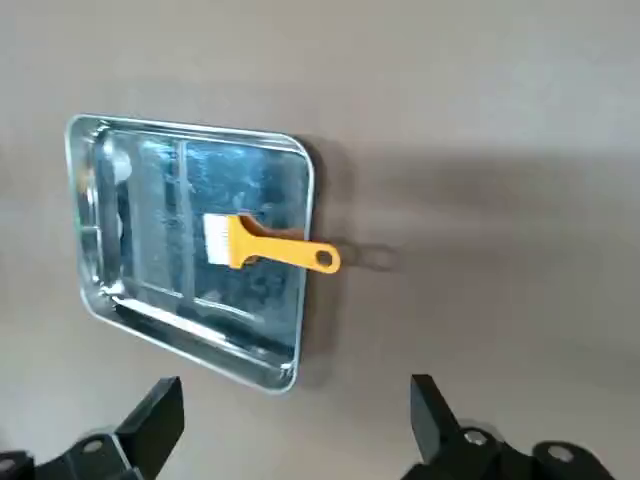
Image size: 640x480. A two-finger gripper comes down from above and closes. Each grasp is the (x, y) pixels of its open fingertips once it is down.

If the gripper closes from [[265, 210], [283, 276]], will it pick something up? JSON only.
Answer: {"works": true}

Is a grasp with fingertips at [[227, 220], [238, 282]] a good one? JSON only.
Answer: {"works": false, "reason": "finger_hits_object"}

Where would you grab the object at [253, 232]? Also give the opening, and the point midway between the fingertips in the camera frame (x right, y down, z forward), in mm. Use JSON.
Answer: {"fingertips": [[279, 220], [286, 268]], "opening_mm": 38, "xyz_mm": [-30, 3, 301]}

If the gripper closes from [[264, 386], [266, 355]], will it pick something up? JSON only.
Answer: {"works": false, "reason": "off_balance"}

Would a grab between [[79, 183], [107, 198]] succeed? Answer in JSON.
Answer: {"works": true}

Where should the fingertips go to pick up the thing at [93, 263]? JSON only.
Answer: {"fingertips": [[171, 101], [175, 152]]}

